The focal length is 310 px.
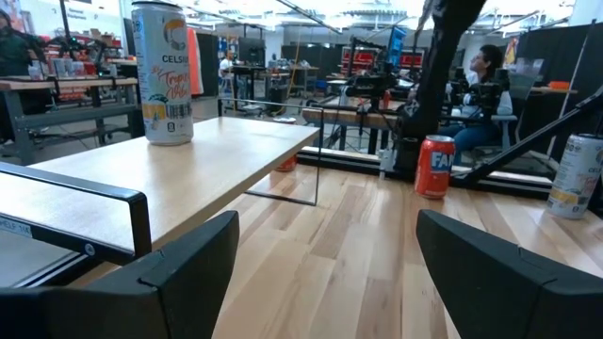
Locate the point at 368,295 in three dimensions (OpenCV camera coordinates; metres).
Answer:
(0.076, 0.144, 0.354)

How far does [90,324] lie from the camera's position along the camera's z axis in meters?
0.042

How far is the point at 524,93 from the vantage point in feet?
10.885

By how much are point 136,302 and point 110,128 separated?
4036 mm

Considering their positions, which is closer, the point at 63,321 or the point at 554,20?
the point at 63,321

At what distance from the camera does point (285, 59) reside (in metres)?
4.171

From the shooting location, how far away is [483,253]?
0.239ft

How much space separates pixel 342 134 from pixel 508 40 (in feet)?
10.688

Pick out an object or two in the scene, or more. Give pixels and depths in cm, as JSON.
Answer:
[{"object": "can", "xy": [165, 70], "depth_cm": 33.4}]

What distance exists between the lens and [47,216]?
19.6 centimetres

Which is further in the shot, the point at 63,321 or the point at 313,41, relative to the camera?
the point at 313,41

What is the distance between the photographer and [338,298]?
34.8 cm

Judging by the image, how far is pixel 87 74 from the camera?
2.924 meters

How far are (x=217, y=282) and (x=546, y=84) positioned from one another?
460.0 cm

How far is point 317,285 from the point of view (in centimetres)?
36.6

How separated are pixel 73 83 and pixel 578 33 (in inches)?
199.16

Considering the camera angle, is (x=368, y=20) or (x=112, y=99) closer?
(x=112, y=99)

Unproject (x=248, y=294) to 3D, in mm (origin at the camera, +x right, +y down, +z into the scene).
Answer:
(-63, 139, 346)
